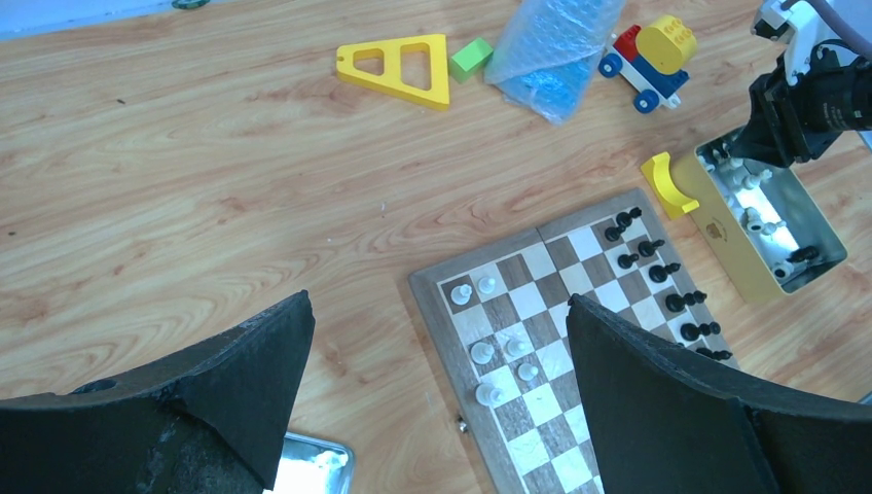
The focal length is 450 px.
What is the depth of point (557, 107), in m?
0.515
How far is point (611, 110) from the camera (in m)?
0.556
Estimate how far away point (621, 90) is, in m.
0.570
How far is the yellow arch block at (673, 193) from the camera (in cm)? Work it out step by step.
Real span ≈ 7.5 cm
Edge pixels: (653, 158), (686, 214)
Span in the image = sqrt((686 - 653)^2 + (214 - 158)^2) = 65 px
Depth = focal length * real span / span in the image = 450 * 7.5 / 65 = 51.9 cm
